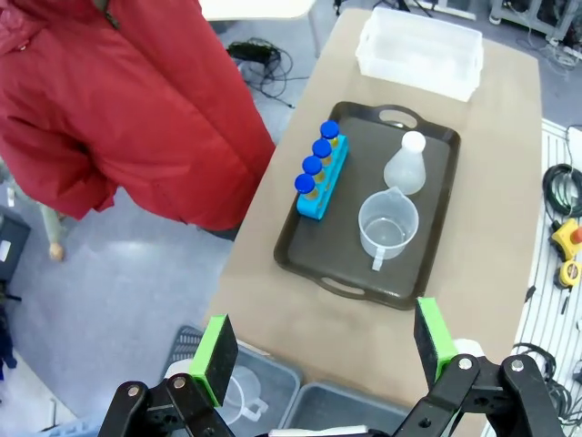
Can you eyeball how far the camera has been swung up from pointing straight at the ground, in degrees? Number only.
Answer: 22
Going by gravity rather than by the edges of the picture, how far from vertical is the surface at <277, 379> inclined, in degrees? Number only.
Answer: 88
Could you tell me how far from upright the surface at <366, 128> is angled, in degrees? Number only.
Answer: 90
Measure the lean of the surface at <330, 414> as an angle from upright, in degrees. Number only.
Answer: 89
